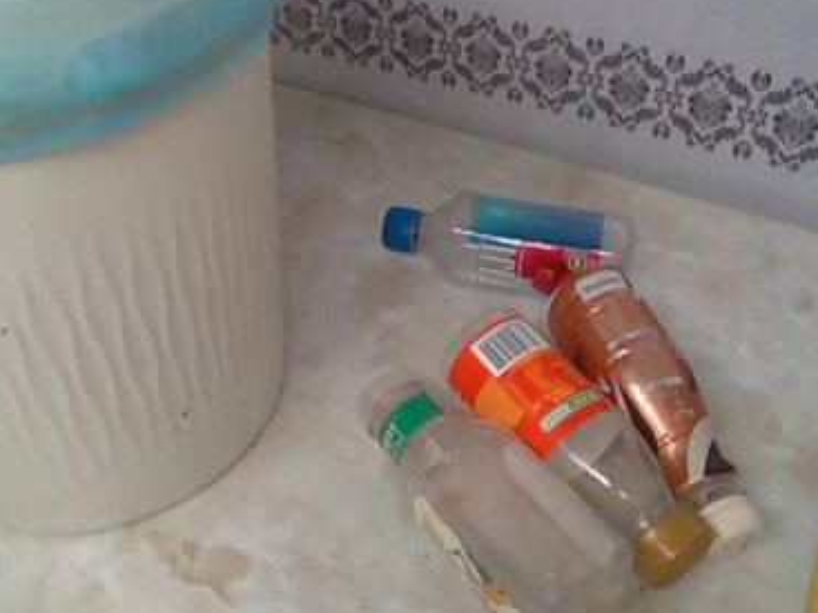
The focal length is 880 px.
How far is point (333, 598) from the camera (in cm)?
42.2
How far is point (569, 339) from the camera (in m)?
0.50
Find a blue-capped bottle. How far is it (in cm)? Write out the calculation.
Position in the image: (507, 235)
Endpoints: (381, 227), (626, 260)
Span in pixels = sqrt((626 - 381)^2 + (260 - 227)^2) = 247 px
Physical span ≈ 16.0 cm
Distance = focal length * physical span / span in pixels = 880 * 16.0 / 247 = 57.0 cm
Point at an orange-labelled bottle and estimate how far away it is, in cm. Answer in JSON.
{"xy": [540, 395], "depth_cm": 44.2}
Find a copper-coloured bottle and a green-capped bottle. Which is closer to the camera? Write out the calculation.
Copper-coloured bottle: at (634, 368), depth ≈ 46.1 cm
Green-capped bottle: at (484, 518), depth ≈ 40.2 cm
Depths: 40.2 < 46.1
Answer: green-capped bottle
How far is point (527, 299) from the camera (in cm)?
57.6
